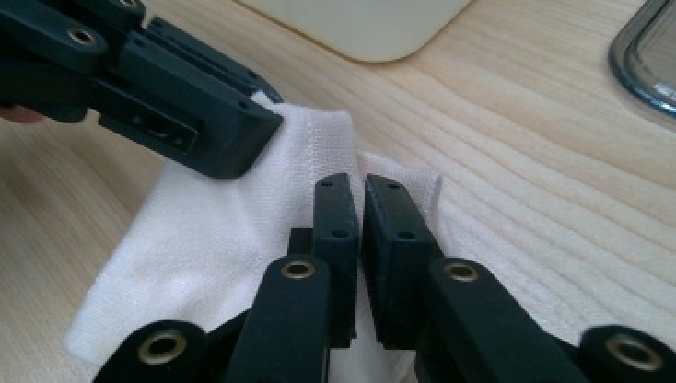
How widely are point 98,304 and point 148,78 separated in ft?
0.179

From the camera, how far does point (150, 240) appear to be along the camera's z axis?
97 millimetres

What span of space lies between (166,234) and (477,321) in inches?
2.92

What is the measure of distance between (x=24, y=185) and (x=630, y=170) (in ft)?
0.753

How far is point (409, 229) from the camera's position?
76 millimetres

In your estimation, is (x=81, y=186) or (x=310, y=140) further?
(x=81, y=186)

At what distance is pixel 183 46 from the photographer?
10.2cm

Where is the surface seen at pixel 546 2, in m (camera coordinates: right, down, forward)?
(0.097, -0.088, 0.190)

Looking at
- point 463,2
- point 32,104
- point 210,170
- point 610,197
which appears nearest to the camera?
point 32,104

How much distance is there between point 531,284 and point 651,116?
0.085 meters

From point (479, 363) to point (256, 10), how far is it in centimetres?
20.1

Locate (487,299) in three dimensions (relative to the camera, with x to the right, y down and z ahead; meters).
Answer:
(0.023, 0.017, 0.062)

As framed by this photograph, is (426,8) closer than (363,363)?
No

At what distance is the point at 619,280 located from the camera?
0.122 meters

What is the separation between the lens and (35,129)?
0.173 metres

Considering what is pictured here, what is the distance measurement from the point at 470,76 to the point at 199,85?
0.119 metres

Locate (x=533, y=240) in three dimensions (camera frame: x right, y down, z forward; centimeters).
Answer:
(6.2, 1.6, 13.0)

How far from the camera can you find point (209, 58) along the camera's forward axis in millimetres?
105

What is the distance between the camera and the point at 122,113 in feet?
0.297

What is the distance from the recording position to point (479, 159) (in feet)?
0.485

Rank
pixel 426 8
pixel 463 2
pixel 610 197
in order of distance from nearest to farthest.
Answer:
pixel 610 197, pixel 426 8, pixel 463 2

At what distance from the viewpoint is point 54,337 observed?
0.125 m

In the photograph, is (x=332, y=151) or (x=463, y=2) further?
(x=463, y=2)
